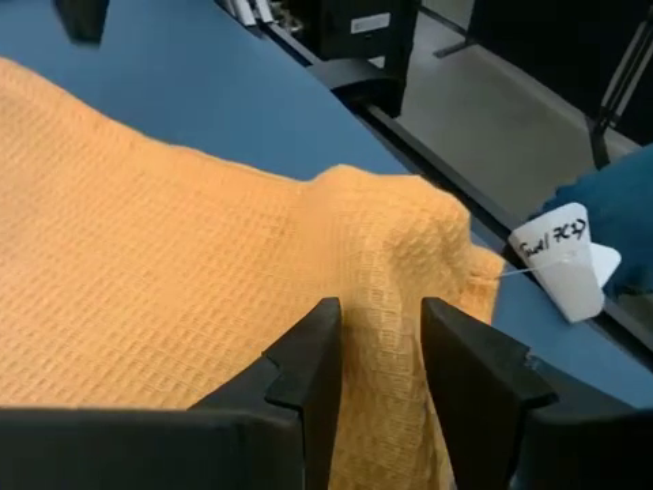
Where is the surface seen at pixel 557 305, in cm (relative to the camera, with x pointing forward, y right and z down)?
(12.5, 6.7, 1.8)

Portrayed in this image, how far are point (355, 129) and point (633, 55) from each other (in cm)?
191.3

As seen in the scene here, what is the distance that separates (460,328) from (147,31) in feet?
0.832

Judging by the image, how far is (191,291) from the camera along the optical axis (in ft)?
0.434

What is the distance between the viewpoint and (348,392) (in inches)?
4.00

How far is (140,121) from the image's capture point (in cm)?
19.1

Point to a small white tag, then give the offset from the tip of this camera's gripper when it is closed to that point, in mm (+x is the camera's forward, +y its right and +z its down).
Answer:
(567,259), offset (14, 55, -16)

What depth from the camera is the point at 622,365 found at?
0.110 metres

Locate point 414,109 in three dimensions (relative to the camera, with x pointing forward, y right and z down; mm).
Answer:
(1780, 358, -550)

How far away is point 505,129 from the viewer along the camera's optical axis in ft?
5.609

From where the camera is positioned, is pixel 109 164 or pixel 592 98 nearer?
pixel 109 164

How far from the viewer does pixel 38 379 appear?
4.53 inches

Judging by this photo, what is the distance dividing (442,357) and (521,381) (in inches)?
1.15

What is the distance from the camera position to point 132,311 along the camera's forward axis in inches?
5.04

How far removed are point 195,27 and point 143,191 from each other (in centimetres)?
14.9

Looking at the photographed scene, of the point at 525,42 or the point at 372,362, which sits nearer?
the point at 372,362

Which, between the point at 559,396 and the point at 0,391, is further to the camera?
the point at 0,391

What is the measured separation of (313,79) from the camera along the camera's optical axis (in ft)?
0.698
